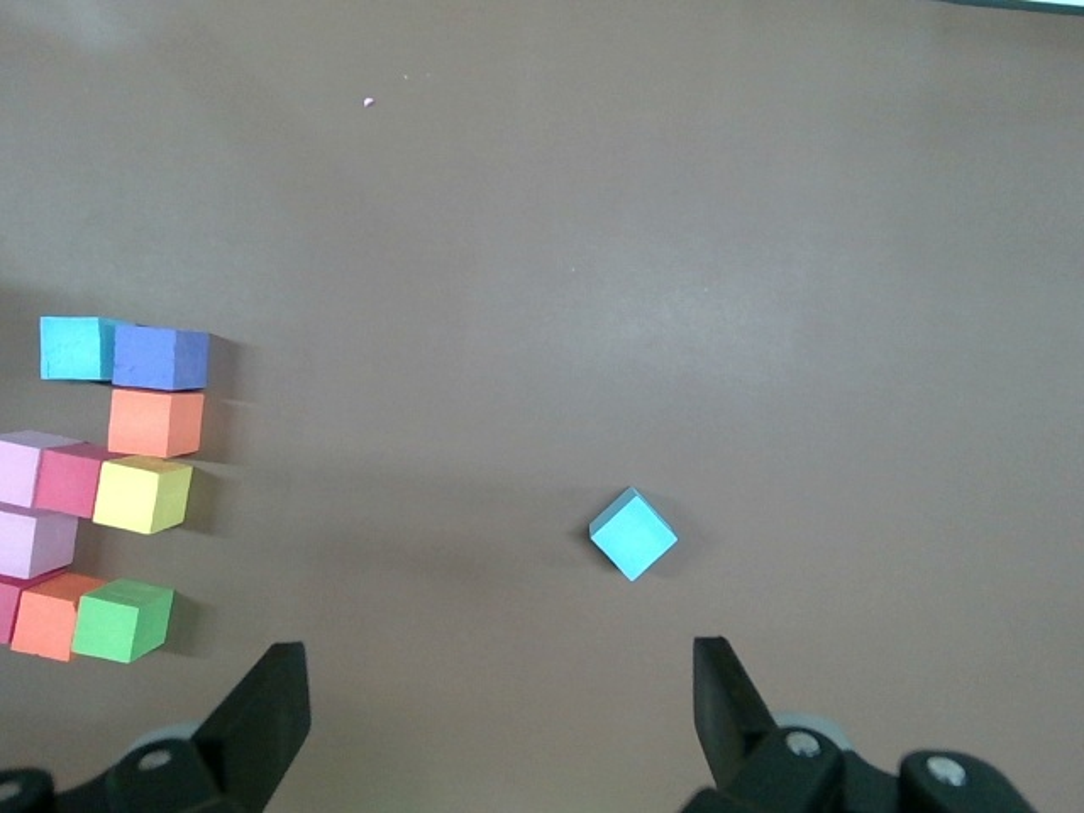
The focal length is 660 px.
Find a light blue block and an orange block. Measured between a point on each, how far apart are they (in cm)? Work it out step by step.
Light blue block: pixel (77, 342), depth ≈ 62.8 cm
Orange block: pixel (51, 605), depth ≈ 64.9 cm
Difference across the image ≈ 26.3 cm
Depth difference = 64.9 − 62.8 = 2.1 cm
Distance = √(difference across the image² + depth difference²) = √(26.3² + 2.1²) = 26.4 cm
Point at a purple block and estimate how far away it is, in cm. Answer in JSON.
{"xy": [36, 537], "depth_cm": 64.8}
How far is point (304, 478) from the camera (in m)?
0.693
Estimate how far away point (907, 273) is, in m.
0.658
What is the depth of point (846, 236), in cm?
65.9
